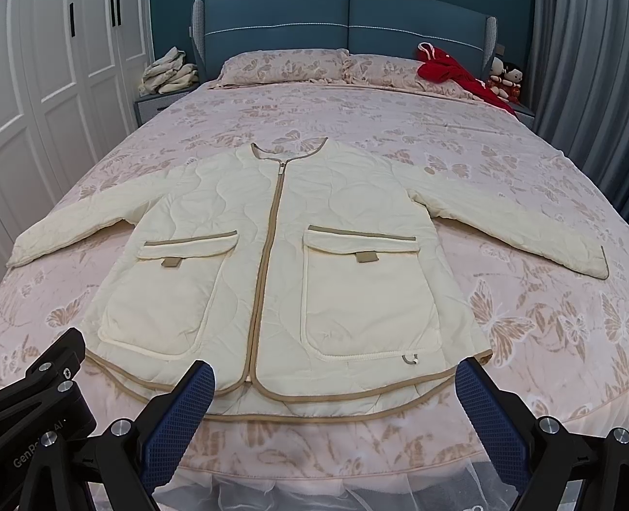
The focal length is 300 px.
- Which is at a greater distance from the camera, the point at (144,401) or the jacket @ (285,270)? Tell me briefly.
- I think the jacket @ (285,270).
- Which is at a greater distance from the camera, the point at (475,138) or the point at (149,97)? Tell me briefly.
- I think the point at (149,97).
- Which is at a greater distance from the camera, the point at (196,195) or the point at (222,250)? Tell me briefly.
- I think the point at (196,195).
- Which is at a greater distance from the camera, the point at (493,152) or the point at (330,319)? Tell me briefly.
- I think the point at (493,152).
